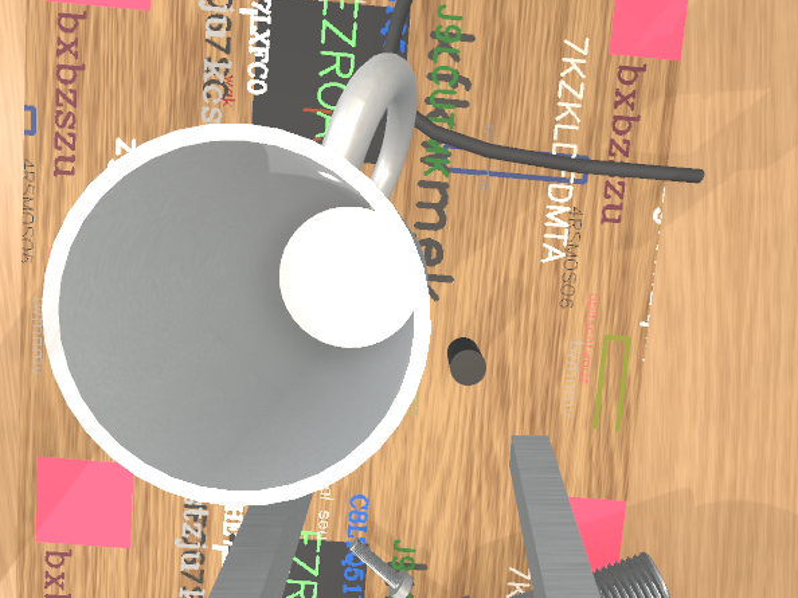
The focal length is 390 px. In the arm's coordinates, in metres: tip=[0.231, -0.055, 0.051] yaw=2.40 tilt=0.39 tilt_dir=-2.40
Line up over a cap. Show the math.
Cap: pixel (466, 362)
Going straight down, the gripper lands at: (417, 386)
Offset right in the picture ≈ 0.021 m
Offset up in the picture ≈ 0.018 m
Picture right, in the arm's axes = (cos(yaw), sin(yaw)) = (cos(2.40), sin(2.40)) = (-0.737, 0.675)
Picture up, in the arm's axes = (-sin(yaw), cos(yaw)) = (-0.675, -0.737)
Move = offset right × picture right + offset up × picture up = 0.021 × (-0.737, 0.675) + 0.018 × (-0.675, -0.737) = (-0.028, 0.001) m
Target = tip + move = (0.231, -0.055) + (-0.028, 0.001) = (0.203, -0.054) m
Length of the move = √((-0.028)² + 0.001²) = 0.028 m
Lined up before the move (within 0.02 m)? 0.028 ≥ 0.02, so no
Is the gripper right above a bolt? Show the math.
Bolt: pixel (384, 570)
Going straight down, the gripper lands at: (417, 386)
Offset right in the picture ≈ -0.017 m
Offset up in the picture ≈ -0.086 m
Picture right, in the arm's axes = (cos(yaw), sin(yaw)) = (cos(2.40), sin(2.40)) = (-0.737, 0.675)
Picture up, in the arm's axes = (-sin(yaw), cos(yaw)) = (-0.675, -0.737)
Move = offset right × picture right + offset up × picture up = -0.017 × (-0.737, 0.675) + (-0.086) × (-0.675, -0.737) = (0.071, 0.052) m
Target = tip + move = (0.231, -0.055) + (0.071, 0.052) = (0.302, -0.003) m
Length of the move = √(0.071² + 0.052²) = 0.088 m
Lined up (within 0.02 m)? 0.088 ≥ 0.02, so no
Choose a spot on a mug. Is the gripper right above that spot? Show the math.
Mug: pixel (245, 301)
Going straight down, the gripper lands at: (417, 386)
Offset right in the picture ≈ -0.062 m
Offset up in the picture ≈ 0.048 m
Picture right, in the arm's axes = (cos(yaw), sin(yaw)) = (cos(2.40), sin(2.40)) = (-0.737, 0.675)
Picture up, in the arm's axes = (-sin(yaw), cos(yaw)) = (-0.675, -0.737)
Move = offset right × picture right + offset up × picture up = -0.062 × (-0.737, 0.675) + 0.048 × (-0.675, -0.737) = (0.013, -0.077) m
Target = tip + move = (0.231, -0.055) + (0.013, -0.077) = (0.244, -0.132) m
Length of the move = √(0.013² + (-0.077)²) = 0.078 m
Lined up (within 0.02 m)? 0.078 ≥ 0.02, so no
